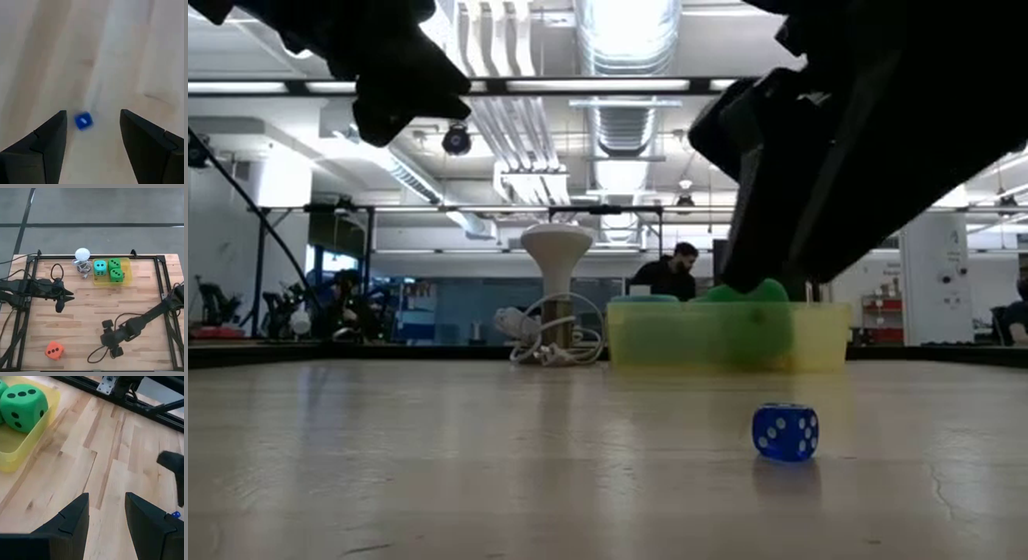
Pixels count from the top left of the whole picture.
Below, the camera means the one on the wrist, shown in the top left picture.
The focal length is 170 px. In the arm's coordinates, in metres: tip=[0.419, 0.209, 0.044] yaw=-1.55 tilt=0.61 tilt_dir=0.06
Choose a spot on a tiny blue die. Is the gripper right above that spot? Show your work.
Tiny blue die: pixel (82, 121)
Spot straight below the gripper: (93, 124)
Error right in the picture ~ -0.010 m
Error up in the picture ~ 0.002 m
Picture right, in the arm's axes = (cos(yaw), sin(yaw)) = (cos(-1.55), sin(-1.55)) = (0.021, -1.000)
Picture up, in the arm's axes = (-sin(yaw), cos(yaw)) = (1.000, 0.021)
Move = error right * picture right + error up * picture up = -0.010 * (0.021, -1.000) + 0.002 * (1.000, 0.021) = (0.002, 0.010) m
New position = tip + move = (0.419, 0.209) + (0.002, 0.010) = (0.421, 0.219) m
Distance to move = sqrt(0.002**2 + 0.010**2) = 0.010 m
Lined up (within 0.02 m)? 0.010 < 0.02, so yes
